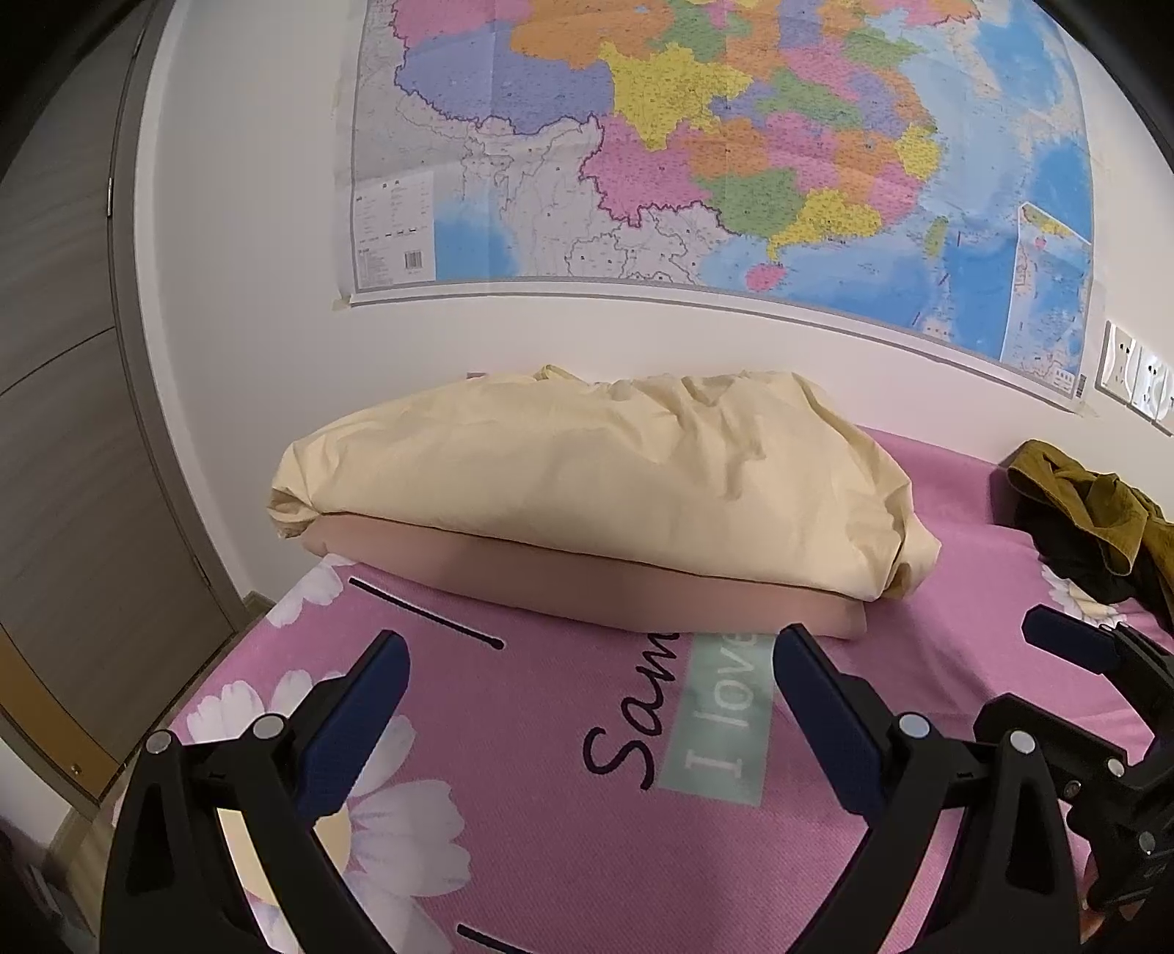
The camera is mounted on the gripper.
[request] Locate the pink bedsheet with one point.
[reply] (587, 807)
[request] Give a pixel on a large map, and its distance along the optical axis in mm.
[reply] (734, 147), 306 millimetres
[request] For a 72 millimetres opening, is the tan pillow at (624, 587) narrow enough?
[reply] Yes.
